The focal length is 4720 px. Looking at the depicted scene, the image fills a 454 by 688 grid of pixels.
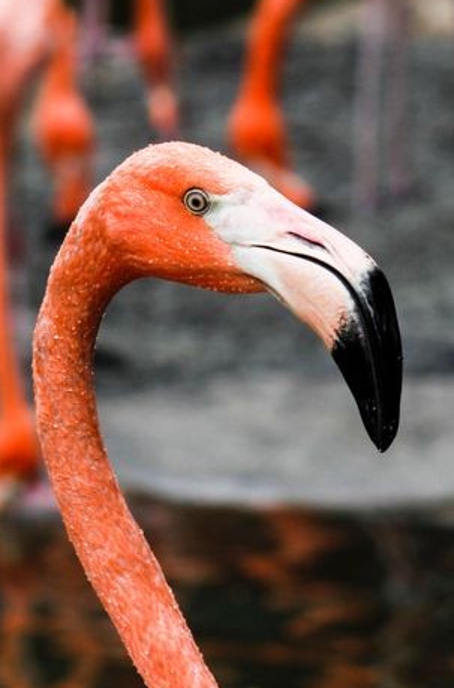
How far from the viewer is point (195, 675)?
397 cm

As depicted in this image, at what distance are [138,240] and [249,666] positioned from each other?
3.54 metres

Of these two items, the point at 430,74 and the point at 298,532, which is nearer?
the point at 298,532

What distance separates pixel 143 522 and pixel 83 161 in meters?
2.08

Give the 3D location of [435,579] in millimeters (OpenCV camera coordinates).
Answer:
(350, 395, 7941)

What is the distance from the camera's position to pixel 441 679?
7205mm

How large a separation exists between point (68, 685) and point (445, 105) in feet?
18.7

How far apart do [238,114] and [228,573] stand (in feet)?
10.7

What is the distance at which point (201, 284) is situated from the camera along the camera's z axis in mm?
3848

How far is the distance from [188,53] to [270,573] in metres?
6.16

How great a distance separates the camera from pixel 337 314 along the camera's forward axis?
3506mm

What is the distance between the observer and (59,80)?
10336mm

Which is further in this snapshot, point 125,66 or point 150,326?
point 125,66

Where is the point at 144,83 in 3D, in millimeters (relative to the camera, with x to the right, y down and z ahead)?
(-233, -738, 13334)

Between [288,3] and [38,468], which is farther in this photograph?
[288,3]

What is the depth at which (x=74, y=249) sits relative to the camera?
3926 mm

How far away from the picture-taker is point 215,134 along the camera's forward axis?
12.4 meters

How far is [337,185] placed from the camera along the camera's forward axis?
11.7m

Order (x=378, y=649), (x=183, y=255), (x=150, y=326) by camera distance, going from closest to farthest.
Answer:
1. (x=183, y=255)
2. (x=378, y=649)
3. (x=150, y=326)

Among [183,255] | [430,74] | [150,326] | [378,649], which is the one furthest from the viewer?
[430,74]

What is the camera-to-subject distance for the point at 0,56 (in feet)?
28.5

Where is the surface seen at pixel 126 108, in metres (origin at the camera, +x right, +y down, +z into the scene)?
(-0.28, -0.65, 12.98)

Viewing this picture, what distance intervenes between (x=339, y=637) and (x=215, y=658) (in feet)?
0.81
